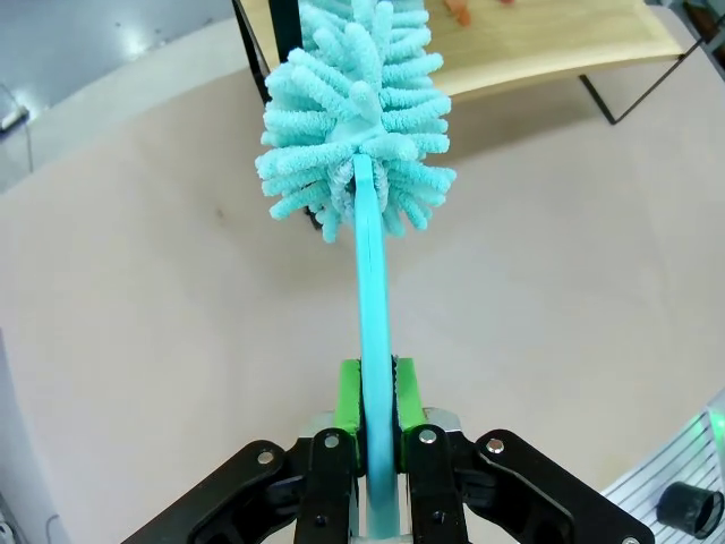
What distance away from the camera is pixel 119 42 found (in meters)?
1.381

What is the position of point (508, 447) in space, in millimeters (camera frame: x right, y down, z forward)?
(37, 43, 95)

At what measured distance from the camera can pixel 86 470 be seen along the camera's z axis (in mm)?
329

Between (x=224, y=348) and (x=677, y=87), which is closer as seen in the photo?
(x=224, y=348)

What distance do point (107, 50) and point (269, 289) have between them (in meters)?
1.771

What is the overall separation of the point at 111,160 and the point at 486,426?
49.4cm

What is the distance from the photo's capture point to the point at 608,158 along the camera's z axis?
0.430 meters

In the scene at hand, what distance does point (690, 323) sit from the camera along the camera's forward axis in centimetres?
39.5

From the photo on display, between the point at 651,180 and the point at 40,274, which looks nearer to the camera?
the point at 40,274

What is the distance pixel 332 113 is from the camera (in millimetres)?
144

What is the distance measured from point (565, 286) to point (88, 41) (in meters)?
2.104

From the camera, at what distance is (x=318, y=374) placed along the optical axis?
365 millimetres

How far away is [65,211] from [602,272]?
2.006 ft

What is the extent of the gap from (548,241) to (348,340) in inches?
9.13

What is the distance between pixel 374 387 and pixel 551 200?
14.61 inches

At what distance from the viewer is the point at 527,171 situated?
418 millimetres

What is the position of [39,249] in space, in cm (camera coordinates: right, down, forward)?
(-37.8, -3.3, 37.2)

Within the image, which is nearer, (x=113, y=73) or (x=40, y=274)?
(x=40, y=274)

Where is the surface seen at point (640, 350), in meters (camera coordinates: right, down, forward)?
(0.312, 0.081, 0.385)

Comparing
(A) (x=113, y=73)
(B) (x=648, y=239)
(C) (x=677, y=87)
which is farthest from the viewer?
(A) (x=113, y=73)

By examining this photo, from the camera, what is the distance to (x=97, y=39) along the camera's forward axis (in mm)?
1381

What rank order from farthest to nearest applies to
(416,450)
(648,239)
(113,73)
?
(113,73)
(648,239)
(416,450)

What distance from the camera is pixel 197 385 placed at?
0.357 metres
